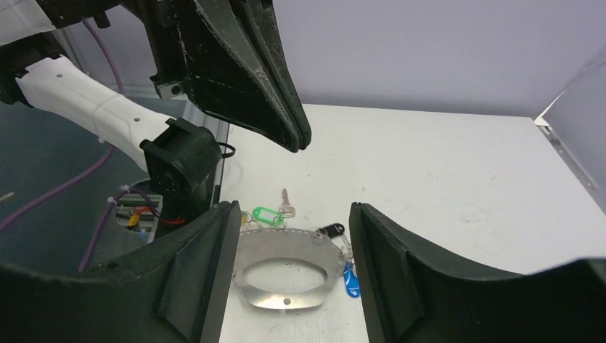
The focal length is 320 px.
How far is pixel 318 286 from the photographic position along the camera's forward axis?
17.03 inches

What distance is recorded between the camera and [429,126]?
0.69 metres

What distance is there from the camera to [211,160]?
398 mm

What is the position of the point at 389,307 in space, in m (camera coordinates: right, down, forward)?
(0.025, 0.039, 0.091)

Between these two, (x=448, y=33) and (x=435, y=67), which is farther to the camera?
(x=435, y=67)

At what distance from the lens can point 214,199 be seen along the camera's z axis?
0.50m

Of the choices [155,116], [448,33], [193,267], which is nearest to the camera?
[193,267]

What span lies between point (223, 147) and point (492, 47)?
0.56 m

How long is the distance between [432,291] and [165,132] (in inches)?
14.97

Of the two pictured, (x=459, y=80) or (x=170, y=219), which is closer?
(x=170, y=219)

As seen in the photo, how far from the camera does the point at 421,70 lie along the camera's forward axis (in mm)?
658

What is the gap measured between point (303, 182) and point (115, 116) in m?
0.30

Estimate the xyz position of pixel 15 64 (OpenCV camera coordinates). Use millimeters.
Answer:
(-350, -130, 376)

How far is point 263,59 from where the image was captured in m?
0.17

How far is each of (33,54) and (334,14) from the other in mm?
450

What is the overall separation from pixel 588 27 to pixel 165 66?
78.3 centimetres

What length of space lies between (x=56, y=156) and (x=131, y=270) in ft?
1.91

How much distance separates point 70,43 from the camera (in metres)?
0.56

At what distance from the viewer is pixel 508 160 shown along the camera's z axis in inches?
25.67

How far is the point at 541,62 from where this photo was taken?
2.155 feet

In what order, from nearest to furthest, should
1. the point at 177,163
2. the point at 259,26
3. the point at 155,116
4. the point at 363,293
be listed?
1. the point at 363,293
2. the point at 259,26
3. the point at 177,163
4. the point at 155,116

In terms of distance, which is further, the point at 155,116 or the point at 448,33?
the point at 448,33

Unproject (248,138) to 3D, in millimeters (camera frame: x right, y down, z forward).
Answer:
(-103, -63, 599)
